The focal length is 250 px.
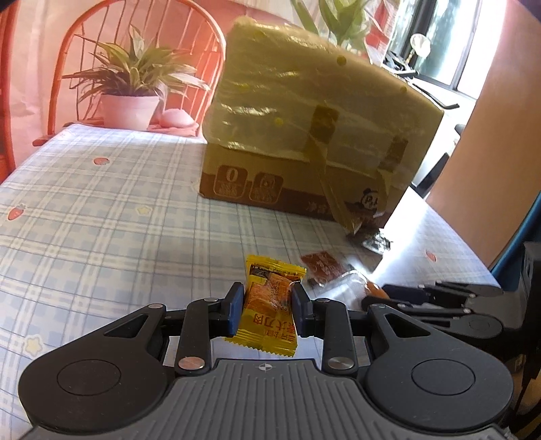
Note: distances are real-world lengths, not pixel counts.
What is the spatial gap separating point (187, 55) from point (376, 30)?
1.905 feet

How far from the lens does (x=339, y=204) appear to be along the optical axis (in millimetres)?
276

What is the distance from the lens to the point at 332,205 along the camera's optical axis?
27.1cm

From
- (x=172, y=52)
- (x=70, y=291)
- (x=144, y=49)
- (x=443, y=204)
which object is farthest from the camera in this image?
(x=443, y=204)

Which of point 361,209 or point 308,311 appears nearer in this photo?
point 308,311

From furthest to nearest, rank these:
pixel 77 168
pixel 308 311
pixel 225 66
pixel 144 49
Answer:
1. pixel 144 49
2. pixel 77 168
3. pixel 225 66
4. pixel 308 311

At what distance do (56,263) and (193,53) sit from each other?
50.3 centimetres

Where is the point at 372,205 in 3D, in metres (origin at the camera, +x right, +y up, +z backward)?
(0.156, 0.033, -0.343)

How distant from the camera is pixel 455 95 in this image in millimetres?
995

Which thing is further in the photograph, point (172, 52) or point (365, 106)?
point (172, 52)

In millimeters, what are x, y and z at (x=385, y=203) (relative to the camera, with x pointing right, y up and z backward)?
(167, 34, -321)

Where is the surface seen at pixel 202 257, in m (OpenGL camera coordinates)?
(-0.060, -0.028, -0.238)

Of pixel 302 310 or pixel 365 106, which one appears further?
pixel 365 106

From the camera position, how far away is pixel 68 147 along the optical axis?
32.1cm

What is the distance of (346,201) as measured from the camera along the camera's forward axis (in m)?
0.33

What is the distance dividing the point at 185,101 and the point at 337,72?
0.42 meters

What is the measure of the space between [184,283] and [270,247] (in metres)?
0.11

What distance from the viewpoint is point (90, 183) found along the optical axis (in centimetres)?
26.9

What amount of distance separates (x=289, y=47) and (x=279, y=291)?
0.727 feet

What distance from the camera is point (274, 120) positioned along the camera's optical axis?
0.825ft

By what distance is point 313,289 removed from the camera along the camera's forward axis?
246mm

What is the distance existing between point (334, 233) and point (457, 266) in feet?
0.91

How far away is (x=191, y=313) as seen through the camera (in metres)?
0.09
